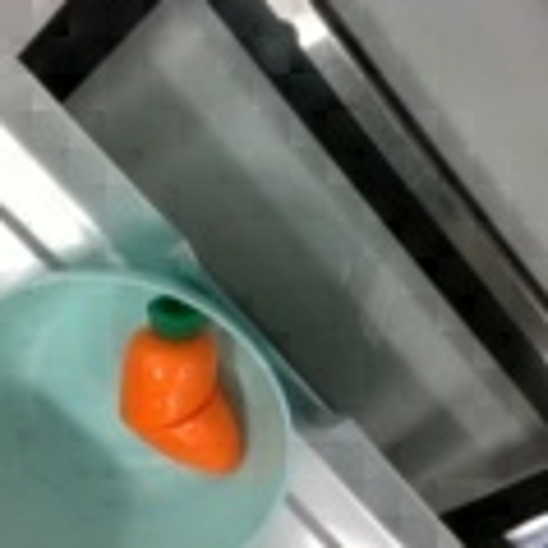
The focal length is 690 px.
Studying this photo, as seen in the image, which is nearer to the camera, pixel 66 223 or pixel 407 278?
pixel 66 223

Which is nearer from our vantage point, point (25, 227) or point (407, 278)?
point (25, 227)

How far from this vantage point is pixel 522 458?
0.350 m

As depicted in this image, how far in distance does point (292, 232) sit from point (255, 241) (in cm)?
1.9

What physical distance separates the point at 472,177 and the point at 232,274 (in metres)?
0.121

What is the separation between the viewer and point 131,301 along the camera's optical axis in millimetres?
275

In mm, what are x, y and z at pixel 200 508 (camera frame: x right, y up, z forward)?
(-30, -96, 283)

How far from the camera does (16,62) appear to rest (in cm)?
25.3

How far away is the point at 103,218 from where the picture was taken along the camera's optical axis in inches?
10.49

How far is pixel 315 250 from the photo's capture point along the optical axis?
33.4 cm

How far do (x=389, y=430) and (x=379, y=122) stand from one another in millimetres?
170

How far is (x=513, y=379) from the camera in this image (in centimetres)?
32.1

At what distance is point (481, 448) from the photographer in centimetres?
35.3

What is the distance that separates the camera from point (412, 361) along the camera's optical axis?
34.5 cm

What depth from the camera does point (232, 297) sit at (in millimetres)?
346

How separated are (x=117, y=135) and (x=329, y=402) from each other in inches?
6.60

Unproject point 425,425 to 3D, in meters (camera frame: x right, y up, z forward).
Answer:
(0.078, -0.078, 0.355)

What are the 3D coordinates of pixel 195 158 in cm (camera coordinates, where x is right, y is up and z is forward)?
(-3.6, 5.3, 32.8)

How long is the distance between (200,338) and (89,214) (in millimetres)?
64

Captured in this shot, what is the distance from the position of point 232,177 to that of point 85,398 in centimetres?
11.9

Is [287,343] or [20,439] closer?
[20,439]
